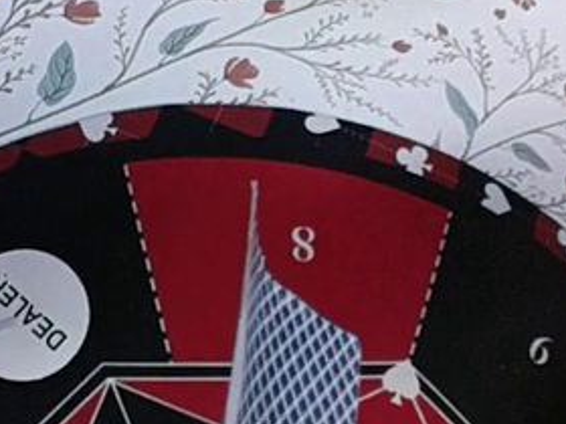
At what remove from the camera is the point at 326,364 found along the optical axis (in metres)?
0.13

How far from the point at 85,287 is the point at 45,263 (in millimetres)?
17

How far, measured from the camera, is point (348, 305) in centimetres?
25.8

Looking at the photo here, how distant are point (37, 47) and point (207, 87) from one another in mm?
73

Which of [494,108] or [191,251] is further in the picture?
[494,108]

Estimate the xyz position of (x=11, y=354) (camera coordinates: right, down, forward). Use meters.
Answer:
(-0.093, 0.048, 0.219)

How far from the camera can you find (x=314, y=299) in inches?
10.05

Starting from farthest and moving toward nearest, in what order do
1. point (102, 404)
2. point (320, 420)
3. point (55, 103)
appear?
point (55, 103)
point (102, 404)
point (320, 420)

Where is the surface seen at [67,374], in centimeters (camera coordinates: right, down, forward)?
(-7.4, 5.6, 22.4)

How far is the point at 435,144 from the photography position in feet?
0.98

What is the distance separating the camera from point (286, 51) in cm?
29.8

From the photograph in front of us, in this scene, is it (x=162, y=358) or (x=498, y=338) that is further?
(x=498, y=338)

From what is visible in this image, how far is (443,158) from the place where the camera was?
0.29 m

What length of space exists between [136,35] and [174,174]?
0.226ft

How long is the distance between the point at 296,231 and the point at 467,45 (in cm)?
13.9

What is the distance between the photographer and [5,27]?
0.27 m

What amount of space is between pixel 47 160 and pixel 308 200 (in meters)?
0.10

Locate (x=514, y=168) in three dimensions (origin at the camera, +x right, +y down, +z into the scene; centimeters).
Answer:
(10.6, -2.1, 30.6)

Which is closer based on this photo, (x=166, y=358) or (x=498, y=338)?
(x=166, y=358)

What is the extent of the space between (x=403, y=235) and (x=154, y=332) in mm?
106

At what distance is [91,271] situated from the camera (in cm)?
23.9

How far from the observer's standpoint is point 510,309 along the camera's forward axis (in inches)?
10.83

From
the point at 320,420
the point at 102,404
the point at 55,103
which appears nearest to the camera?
the point at 320,420
